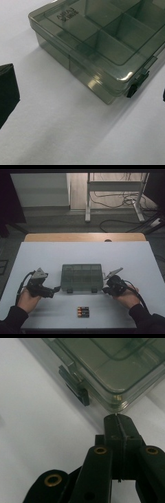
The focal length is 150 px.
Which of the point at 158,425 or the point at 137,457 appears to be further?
the point at 158,425

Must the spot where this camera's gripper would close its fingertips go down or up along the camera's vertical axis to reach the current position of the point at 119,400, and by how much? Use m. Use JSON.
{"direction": "up", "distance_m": 0.018}

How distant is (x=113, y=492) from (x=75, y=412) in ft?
0.23

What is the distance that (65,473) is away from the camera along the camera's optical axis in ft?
0.21

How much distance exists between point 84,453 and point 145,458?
0.07 meters

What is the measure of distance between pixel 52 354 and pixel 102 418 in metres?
0.08

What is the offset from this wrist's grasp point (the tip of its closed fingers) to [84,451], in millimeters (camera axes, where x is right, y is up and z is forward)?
(-22, -19, 12)

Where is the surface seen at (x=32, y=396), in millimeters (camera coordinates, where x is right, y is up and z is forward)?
(-46, 23, 146)

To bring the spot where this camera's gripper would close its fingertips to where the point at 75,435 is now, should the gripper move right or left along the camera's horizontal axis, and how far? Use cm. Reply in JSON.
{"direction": "left", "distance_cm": 2.9}

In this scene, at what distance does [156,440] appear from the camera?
110mm

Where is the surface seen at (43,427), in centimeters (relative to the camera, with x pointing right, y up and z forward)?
(-3.3, -0.6, 13.6)

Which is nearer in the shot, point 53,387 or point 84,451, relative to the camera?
point 84,451

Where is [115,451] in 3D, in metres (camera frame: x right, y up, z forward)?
(0.017, -0.016, 0.076)

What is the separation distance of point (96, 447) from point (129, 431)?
0.069 feet

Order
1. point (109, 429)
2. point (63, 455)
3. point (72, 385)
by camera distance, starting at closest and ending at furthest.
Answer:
point (109, 429) → point (72, 385) → point (63, 455)

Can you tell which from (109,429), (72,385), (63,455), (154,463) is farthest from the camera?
(63,455)

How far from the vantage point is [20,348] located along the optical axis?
163 millimetres

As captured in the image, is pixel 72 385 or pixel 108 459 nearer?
pixel 108 459

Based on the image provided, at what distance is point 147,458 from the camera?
0.06 m

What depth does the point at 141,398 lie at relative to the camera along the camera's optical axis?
0.12 meters

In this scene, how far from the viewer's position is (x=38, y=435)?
0.14m

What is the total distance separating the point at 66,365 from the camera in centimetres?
9.9

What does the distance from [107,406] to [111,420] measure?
0.043 ft

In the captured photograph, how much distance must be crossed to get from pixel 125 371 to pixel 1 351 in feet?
0.43

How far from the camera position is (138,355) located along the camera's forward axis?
128mm

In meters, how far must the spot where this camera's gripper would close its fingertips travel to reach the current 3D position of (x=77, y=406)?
0.04

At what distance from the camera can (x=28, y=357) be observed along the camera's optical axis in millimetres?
157
